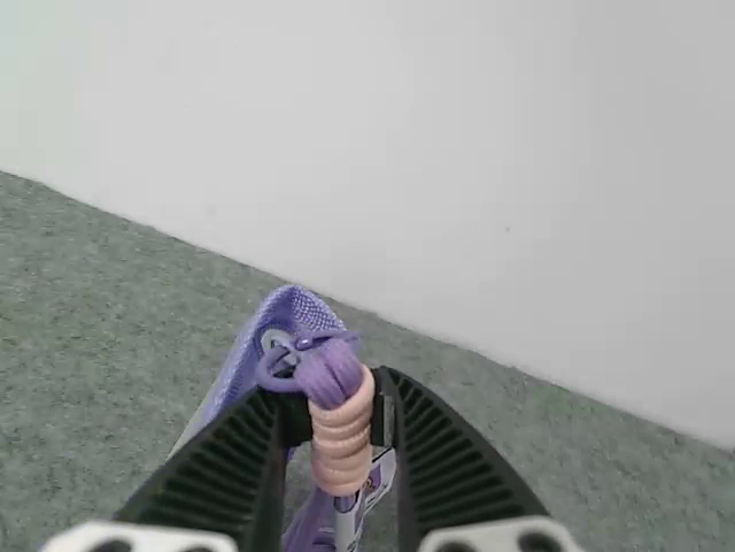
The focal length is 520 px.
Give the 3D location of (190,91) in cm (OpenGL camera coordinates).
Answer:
(-14.5, 14.2, -39.8)

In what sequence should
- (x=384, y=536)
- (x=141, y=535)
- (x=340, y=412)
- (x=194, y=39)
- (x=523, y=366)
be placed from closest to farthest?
(x=141, y=535), (x=340, y=412), (x=384, y=536), (x=194, y=39), (x=523, y=366)

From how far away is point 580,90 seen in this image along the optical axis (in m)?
0.356

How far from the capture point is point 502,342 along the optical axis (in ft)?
1.611

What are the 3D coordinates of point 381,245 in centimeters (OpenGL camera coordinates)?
(0.2, 2.7, -45.1)

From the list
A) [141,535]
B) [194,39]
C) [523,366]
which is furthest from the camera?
[523,366]

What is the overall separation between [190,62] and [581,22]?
0.274 meters

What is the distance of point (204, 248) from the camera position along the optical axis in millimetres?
479

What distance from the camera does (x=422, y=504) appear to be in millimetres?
85

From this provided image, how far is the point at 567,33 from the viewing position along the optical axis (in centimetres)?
33.7

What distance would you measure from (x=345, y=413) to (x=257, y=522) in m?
0.028

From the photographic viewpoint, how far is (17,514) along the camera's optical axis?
279 mm

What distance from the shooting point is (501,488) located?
0.085 metres

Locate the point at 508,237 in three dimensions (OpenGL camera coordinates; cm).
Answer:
(10.7, 3.3, -42.9)

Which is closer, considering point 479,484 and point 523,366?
point 479,484

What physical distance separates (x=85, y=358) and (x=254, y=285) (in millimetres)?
147

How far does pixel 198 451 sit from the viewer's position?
0.090m

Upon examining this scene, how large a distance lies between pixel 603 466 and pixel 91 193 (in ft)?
1.669

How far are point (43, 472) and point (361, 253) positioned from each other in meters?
0.274

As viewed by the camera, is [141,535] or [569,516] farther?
[569,516]

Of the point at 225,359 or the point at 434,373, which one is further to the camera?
the point at 434,373

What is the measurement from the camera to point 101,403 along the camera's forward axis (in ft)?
1.119

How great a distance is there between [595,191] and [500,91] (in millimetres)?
108
